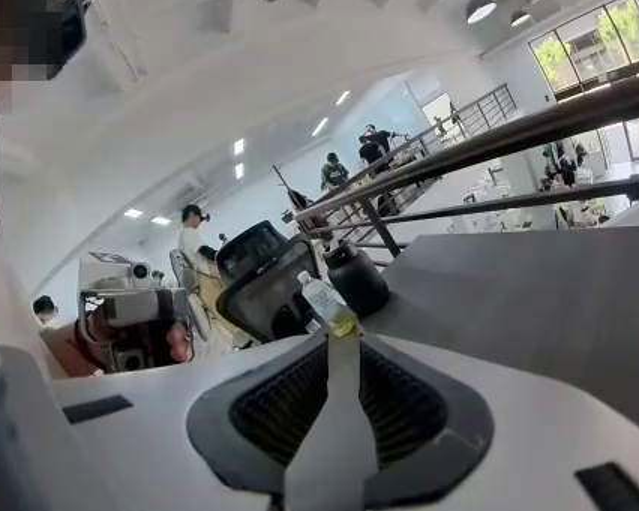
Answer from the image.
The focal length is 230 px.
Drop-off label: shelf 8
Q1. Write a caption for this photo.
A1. A gripper camera looks out over bottles and a busy white workspace.

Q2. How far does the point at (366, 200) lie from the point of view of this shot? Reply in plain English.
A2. Depth: 100.3 cm.

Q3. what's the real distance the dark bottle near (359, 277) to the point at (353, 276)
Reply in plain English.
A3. Straight line: 1.6 cm.

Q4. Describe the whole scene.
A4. A tilted wide-angle view shows a bright white room with a grey tabletop, a dark bottle and a clear bottle with a pale label near a black gripper. Mesh-backed office chairs and some equipment sit on the left, and dark metal railings run across the middle. Several people are in the background, and large windows at the upper right show greenery outside.

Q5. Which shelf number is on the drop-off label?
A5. The drop-off label says shelf 8.

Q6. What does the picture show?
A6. It shows a gripper's view of bottles by a grey tabletop in a bright indoor workspace with chairs, railings and people in the background.

